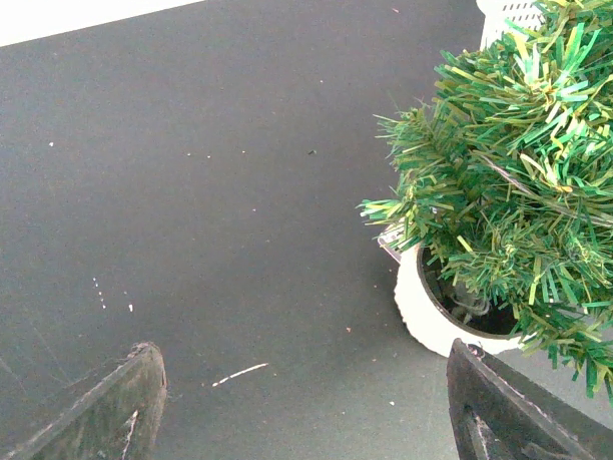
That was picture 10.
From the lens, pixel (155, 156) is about 39.5 centimetres away.
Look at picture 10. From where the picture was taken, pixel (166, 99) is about 44.2 centimetres away.
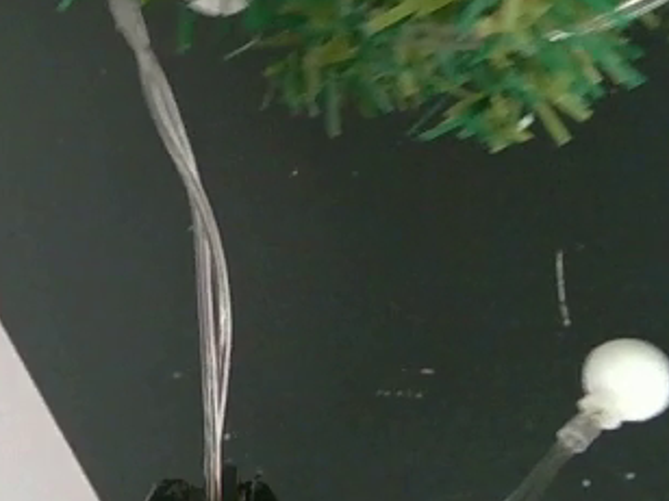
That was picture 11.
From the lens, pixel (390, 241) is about 46.6 centimetres away.
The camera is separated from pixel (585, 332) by 43.9 centimetres.
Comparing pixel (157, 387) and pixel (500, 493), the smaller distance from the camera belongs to pixel (500, 493).
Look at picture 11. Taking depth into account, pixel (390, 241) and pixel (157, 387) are 25.7 centimetres apart.
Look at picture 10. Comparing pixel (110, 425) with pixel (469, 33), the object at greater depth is pixel (469, 33).
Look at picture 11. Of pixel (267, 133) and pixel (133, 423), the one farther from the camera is pixel (133, 423).
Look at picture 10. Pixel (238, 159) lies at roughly 40.4 centimetres from the camera.
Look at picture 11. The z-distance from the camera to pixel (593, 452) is 47.3 centimetres.
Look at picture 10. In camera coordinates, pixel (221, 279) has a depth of 33.1 centimetres.
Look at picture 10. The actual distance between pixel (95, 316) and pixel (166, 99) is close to 25.5 centimetres.
